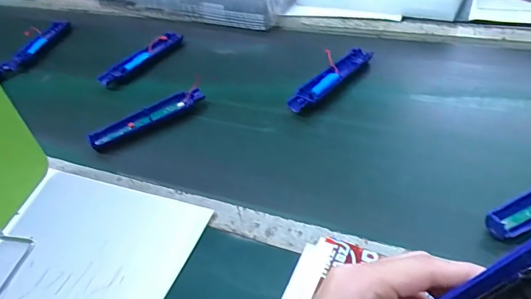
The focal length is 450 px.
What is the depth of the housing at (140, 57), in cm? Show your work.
Edge pixels: (102, 85), (180, 35)
Actual span ~ 16.8 cm
Span in pixels = sqrt((180 - 102)**2 + (85 - 35)**2) = 93 px
Depth = focal length * actual span / span in pixels = 450 * 16.8 / 93 = 81.3 cm
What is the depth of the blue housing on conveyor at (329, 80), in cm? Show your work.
Edge pixels: (290, 110), (367, 51)
Actual span ~ 14.3 cm
Span in pixels = sqrt((367 - 290)**2 + (110 - 51)**2) = 97 px
Depth = focal length * actual span / span in pixels = 450 * 14.3 / 97 = 66.3 cm
